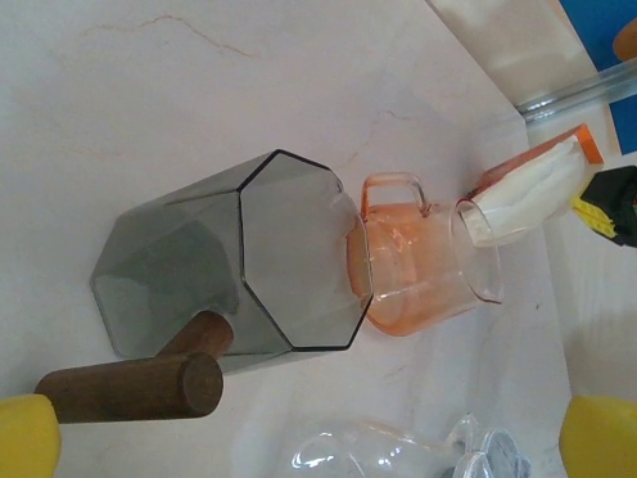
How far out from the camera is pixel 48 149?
223 millimetres

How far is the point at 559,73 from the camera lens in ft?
2.782

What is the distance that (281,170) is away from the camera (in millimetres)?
199

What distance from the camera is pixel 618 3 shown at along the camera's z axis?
70.7 cm

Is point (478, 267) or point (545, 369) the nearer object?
point (478, 267)

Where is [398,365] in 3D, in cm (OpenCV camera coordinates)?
(6.3, 10.0, 40.3)

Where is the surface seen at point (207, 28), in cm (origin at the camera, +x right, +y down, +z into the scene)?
(-7.2, -13.7, 32.4)

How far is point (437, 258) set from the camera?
34.0 cm

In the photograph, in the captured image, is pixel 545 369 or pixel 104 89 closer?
pixel 104 89

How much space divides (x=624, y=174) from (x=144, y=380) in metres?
0.511

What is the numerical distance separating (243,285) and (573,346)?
779 mm

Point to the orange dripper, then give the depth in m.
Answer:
(423, 278), 0.351 m

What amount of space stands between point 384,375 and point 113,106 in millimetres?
266

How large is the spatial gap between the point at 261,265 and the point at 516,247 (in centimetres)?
59.9

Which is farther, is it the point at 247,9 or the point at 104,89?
the point at 247,9

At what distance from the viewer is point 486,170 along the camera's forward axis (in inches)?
26.62

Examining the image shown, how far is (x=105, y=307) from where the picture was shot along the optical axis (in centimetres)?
21.9

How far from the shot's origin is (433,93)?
60.1 centimetres

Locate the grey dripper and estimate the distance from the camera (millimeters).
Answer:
[238, 253], 172 millimeters
